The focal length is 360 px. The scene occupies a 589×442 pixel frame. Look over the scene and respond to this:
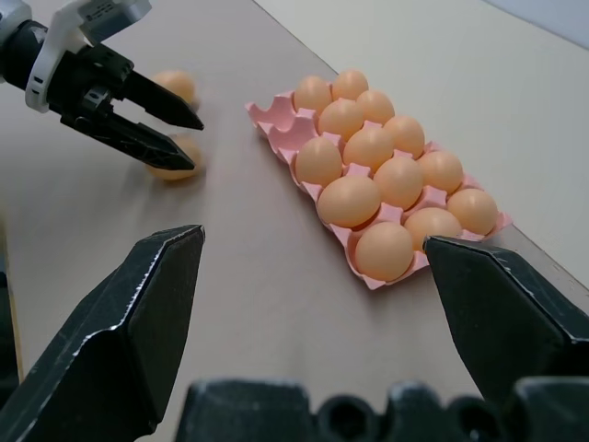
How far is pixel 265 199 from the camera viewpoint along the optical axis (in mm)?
324

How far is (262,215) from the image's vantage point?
1.020ft

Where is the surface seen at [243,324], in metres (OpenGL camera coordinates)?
(-0.032, -0.072, -0.248)

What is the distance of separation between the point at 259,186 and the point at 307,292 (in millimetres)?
115

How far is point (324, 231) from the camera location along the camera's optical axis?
0.999 ft

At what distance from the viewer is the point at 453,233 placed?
0.829ft

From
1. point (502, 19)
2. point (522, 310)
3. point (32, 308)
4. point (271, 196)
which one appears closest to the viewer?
point (522, 310)

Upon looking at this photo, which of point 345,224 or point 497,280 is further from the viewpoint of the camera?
point 345,224

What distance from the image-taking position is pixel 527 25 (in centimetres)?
60.1

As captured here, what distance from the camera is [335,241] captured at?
0.298m

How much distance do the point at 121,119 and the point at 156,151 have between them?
1.34 inches

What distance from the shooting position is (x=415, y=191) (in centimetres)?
28.0

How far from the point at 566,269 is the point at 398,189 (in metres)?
0.148

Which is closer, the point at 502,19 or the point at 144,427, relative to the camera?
the point at 144,427

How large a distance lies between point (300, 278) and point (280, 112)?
18.8 cm

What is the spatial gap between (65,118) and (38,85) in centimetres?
2.9

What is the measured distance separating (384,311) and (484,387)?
0.613 ft

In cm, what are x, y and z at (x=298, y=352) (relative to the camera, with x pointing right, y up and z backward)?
(0.6, -8.8, -23.8)

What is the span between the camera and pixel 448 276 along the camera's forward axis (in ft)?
0.301

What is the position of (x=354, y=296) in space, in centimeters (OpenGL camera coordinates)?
(4.7, -5.7, -26.6)

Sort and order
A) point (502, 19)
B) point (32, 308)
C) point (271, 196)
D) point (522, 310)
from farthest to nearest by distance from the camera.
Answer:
1. point (502, 19)
2. point (271, 196)
3. point (32, 308)
4. point (522, 310)

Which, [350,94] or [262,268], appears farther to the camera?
[350,94]

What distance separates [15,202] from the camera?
0.307 meters
